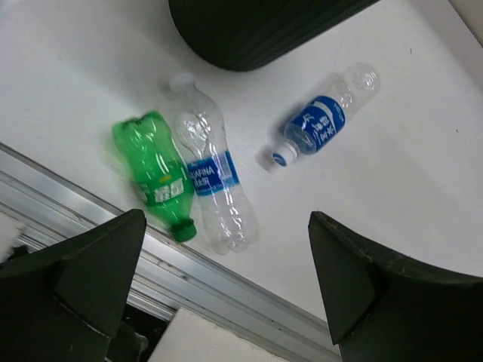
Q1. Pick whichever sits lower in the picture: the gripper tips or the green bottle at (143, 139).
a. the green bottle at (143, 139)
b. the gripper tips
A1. b.

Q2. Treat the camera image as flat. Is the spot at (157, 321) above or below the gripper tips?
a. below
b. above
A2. a.

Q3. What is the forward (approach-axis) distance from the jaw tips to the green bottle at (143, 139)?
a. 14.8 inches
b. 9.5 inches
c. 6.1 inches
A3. c.

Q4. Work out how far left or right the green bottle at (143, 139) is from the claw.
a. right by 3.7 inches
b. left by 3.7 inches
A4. b.

